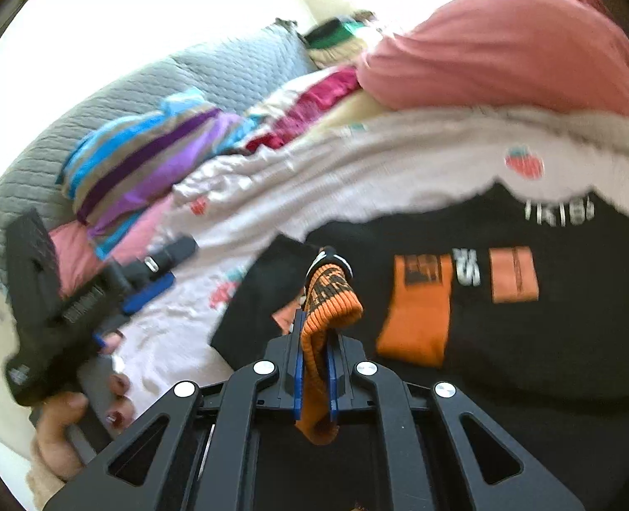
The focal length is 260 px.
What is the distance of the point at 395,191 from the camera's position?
1.001 feet

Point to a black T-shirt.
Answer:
(545, 348)

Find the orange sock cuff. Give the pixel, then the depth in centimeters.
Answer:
(331, 310), 9.4 centimeters

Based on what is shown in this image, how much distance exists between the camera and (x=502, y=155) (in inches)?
10.32

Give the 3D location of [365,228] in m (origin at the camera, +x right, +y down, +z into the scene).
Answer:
(0.054, -0.029, 0.266)

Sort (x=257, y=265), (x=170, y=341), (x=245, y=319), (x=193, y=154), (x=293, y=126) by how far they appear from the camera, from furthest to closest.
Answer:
(x=293, y=126), (x=193, y=154), (x=170, y=341), (x=257, y=265), (x=245, y=319)

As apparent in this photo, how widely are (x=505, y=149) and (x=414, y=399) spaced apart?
371 millimetres

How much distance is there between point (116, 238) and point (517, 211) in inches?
29.41

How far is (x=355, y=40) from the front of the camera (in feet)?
4.07

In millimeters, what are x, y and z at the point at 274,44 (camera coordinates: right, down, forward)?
(-246, -1292, 1156)

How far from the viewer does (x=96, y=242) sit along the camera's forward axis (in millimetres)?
461

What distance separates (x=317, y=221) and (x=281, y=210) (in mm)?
72

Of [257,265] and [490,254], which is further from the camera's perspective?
[257,265]

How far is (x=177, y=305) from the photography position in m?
0.34

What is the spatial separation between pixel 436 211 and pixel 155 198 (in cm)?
61.8

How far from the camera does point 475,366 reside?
128mm

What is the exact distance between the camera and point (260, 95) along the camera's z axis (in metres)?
1.08

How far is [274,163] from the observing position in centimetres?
50.5

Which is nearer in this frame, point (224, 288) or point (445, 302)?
point (445, 302)
